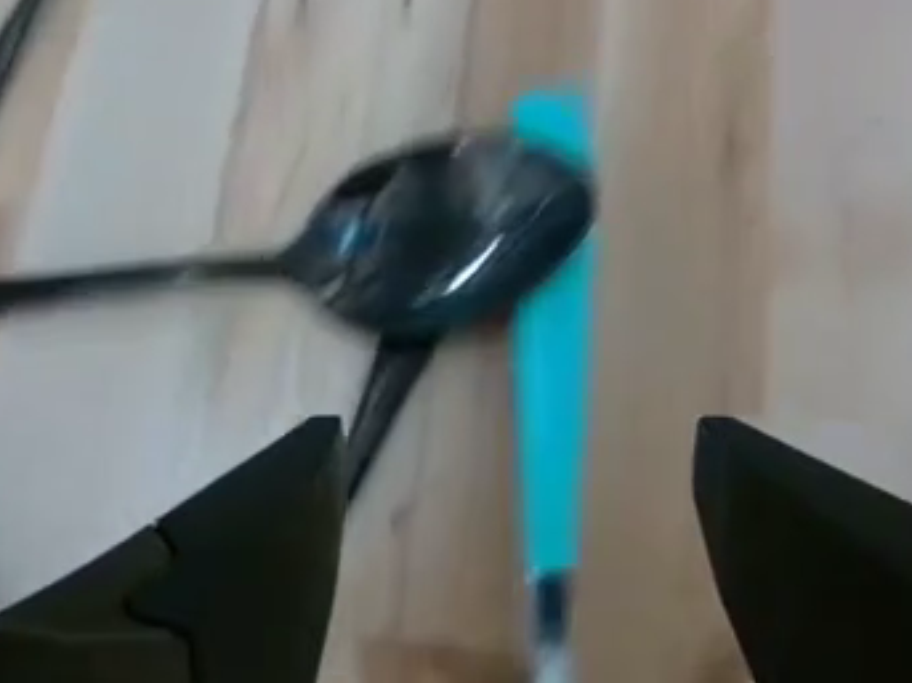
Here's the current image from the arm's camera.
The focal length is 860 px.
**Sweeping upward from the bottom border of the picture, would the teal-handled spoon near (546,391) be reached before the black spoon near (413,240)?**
yes

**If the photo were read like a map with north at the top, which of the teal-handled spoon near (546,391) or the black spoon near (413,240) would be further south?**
the teal-handled spoon

